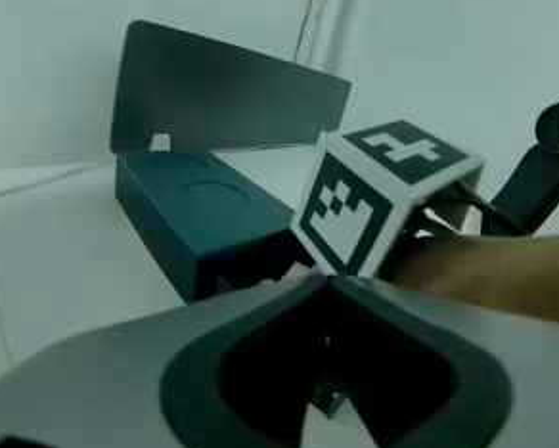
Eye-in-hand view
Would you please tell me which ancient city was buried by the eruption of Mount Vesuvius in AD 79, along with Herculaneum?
Pompeii was buried by the eruption of Mount Vesuvius in AD 79.
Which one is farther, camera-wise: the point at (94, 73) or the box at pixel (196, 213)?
point at (94, 73)
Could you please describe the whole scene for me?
A dark gripper reaches over a pale surface towards a dark teal box with a raised panel at its back. To the right, a cube with printed markers sits near what looks like a person's arm, in front of a plain light wall. The whole picture has a greenish tint.
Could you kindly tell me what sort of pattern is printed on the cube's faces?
Black-and-white square fiducial markers
